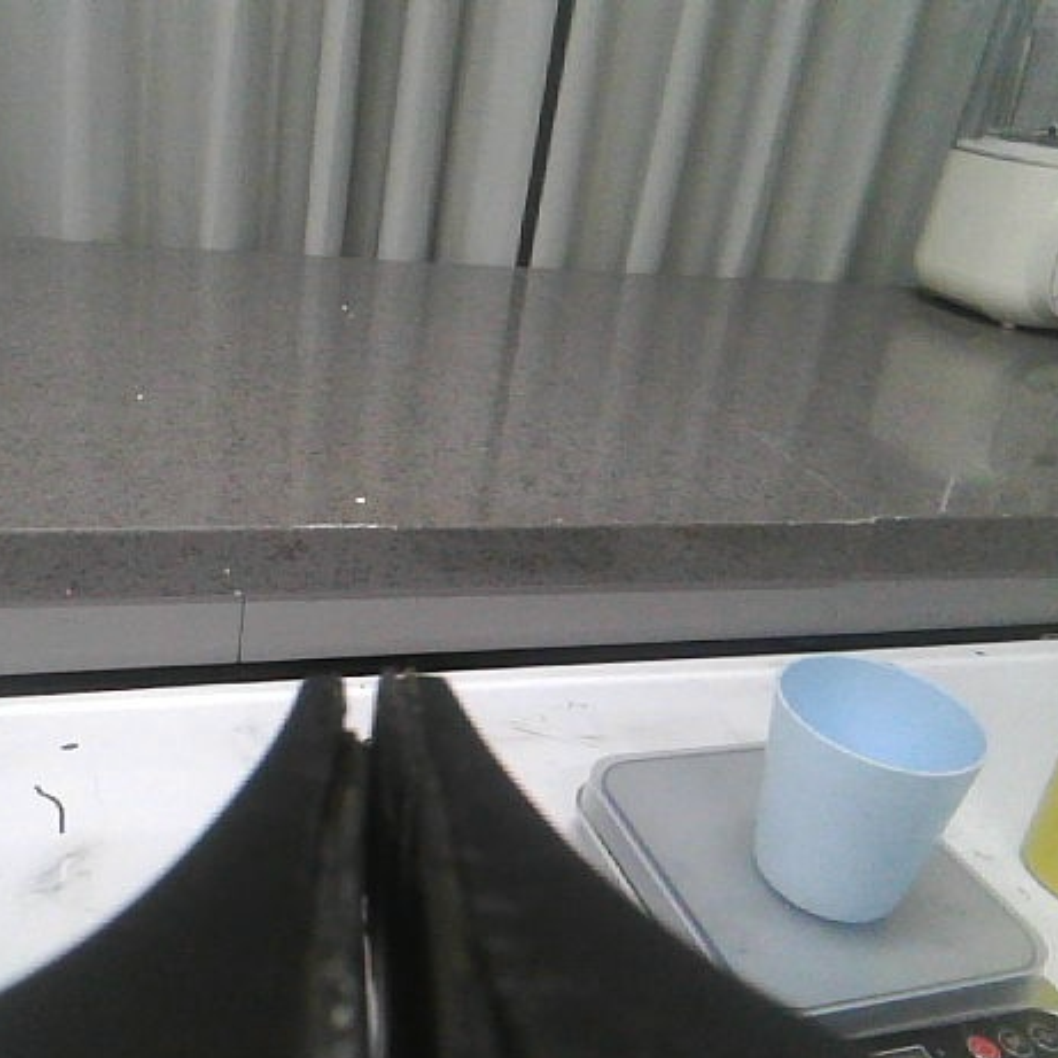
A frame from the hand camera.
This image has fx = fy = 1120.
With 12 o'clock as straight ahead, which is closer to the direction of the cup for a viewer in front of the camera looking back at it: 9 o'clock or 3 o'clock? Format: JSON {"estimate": "9 o'clock"}
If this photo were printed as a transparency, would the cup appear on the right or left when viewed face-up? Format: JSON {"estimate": "right"}
